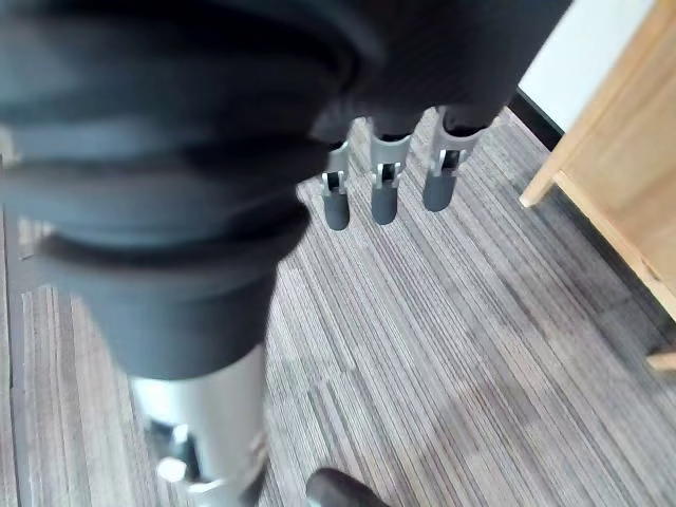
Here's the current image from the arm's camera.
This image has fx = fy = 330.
> The point at (524, 297) is how far from the camera?
62.5 cm.
> Which is closer to where the photo was taken from, the point at (73, 447) or the point at (263, 212)?
The point at (263, 212).
> Range to the point at (249, 289)?
7.3 cm.
> Report the depth value at the point at (502, 181).
72.6 cm.
> Please tell me the depth of the point at (396, 329) as seen from the camera.
62.9 cm.
